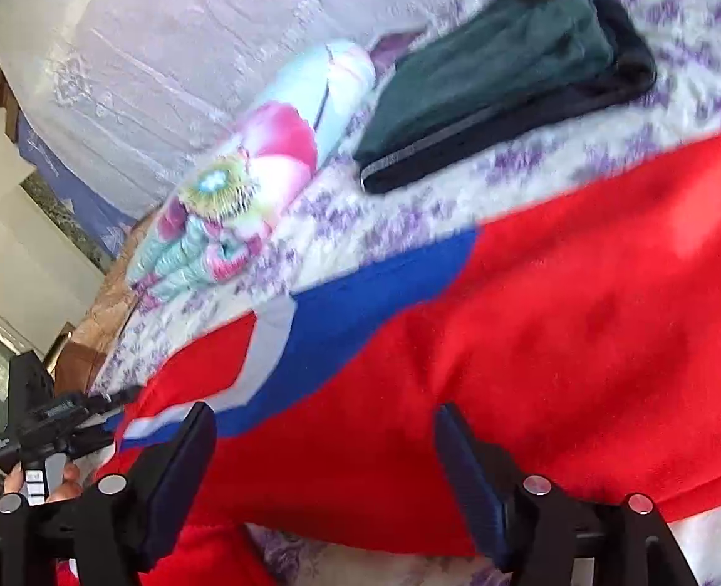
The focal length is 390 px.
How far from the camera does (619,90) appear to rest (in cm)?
17.5

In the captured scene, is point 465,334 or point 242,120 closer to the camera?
point 465,334

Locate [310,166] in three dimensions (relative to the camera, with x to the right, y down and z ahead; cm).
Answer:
(-5.6, -14.8, 43.3)

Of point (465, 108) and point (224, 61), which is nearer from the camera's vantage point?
point (465, 108)

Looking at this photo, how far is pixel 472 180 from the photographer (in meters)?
0.242

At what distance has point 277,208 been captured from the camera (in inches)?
15.22

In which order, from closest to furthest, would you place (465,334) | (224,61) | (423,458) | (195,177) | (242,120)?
(423,458)
(465,334)
(195,177)
(242,120)
(224,61)

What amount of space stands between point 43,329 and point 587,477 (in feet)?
6.103

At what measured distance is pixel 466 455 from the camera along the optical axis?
8.8 centimetres

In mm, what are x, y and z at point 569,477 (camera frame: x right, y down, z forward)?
(62, 52, 91)

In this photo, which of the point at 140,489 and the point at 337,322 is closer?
the point at 140,489

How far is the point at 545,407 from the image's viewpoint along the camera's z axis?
113 mm

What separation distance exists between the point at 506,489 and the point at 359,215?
271 millimetres

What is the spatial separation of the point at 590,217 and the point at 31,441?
437 mm

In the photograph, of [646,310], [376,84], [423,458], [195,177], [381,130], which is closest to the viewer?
[646,310]

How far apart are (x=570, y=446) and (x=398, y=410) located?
74 millimetres

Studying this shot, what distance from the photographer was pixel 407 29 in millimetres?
517

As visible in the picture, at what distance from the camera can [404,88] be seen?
0.335 m

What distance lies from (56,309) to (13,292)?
22.9 centimetres

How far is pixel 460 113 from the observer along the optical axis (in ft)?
0.827

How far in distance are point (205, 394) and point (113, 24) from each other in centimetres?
82.5

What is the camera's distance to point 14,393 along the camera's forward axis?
0.254 m

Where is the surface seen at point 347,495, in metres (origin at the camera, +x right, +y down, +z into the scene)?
(-0.003, 0.075, 0.131)
